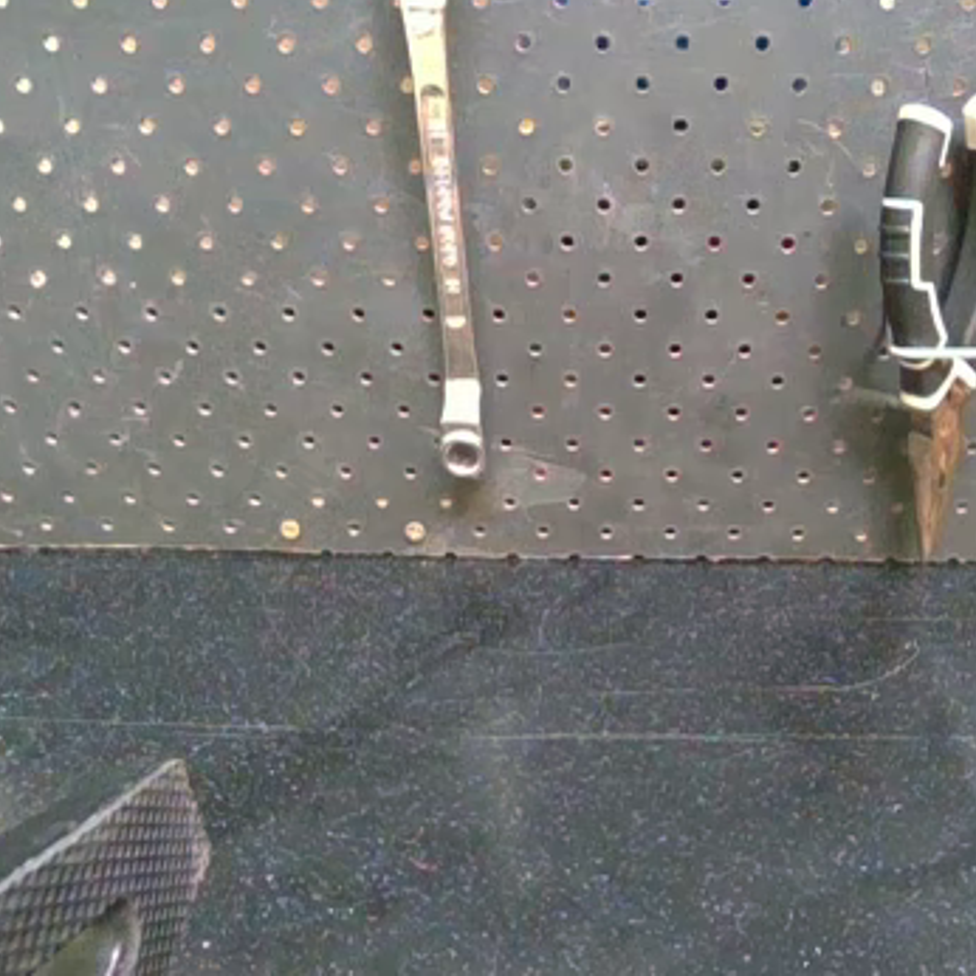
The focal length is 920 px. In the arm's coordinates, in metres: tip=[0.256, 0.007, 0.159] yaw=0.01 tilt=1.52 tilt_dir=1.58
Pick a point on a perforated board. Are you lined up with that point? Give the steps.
Perforated board: at (88, 337)
Going straight down, the gripper lands: below the picture
Error right in the picture: about -0.216 m
Error up in the picture: about 0.245 m
Picture right, in the arm's axes = (cos(yaw), sin(yaw)) = (cos(0.01), sin(0.01)) = (1.000, 0.010)
Picture up, in the arm's axes = (-sin(yaw), cos(yaw)) = (-0.010, 1.000)
Move = error right * picture right + error up * picture up = -0.216 * (1.000, 0.010) + 0.245 * (-0.010, 1.000) = (-0.218, 0.243) m
New position = tip + move = (0.256, 0.007) + (-0.218, 0.243) = (0.038, 0.250) m
Distance to move = sqrt((-0.218)^2 + 0.243^2) = 0.326 m
Lined up (within 0.02 m)? 0.326 >= 0.02, so no
